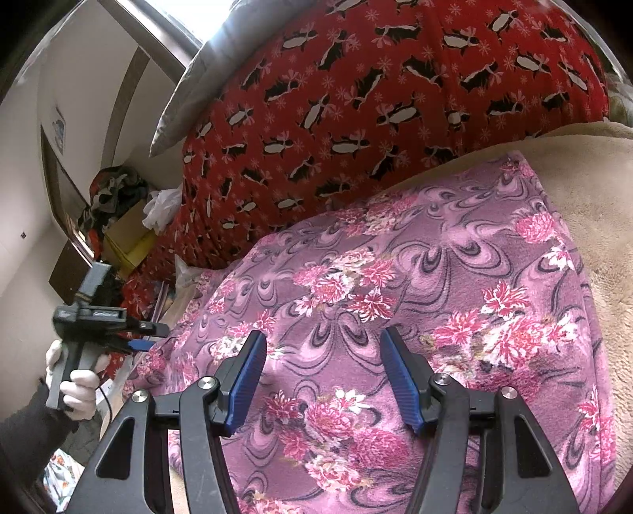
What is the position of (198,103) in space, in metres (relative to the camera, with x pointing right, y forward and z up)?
(-0.189, 0.281, 0.260)

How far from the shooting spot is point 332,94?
0.241 m

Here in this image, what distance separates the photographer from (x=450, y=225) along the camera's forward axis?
0.419 ft

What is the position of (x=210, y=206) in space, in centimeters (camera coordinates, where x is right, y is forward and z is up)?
(-21.6, 43.6, 12.5)

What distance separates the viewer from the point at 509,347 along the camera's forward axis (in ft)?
0.211

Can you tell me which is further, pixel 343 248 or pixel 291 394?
pixel 343 248

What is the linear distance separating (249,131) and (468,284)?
344 millimetres

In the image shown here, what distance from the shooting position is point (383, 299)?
0.384ft

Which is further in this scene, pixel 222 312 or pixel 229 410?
pixel 222 312

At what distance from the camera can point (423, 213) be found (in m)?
0.153

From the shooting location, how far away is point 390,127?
9.85 inches

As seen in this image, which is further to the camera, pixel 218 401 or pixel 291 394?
pixel 291 394

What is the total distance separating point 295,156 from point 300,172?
27 mm

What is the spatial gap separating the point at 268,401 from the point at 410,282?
0.322 ft

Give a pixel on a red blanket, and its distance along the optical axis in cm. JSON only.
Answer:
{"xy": [376, 99], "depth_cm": 23.0}

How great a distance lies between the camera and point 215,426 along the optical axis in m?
0.060

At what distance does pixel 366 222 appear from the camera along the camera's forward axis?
0.617 ft

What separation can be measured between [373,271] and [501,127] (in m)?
0.258
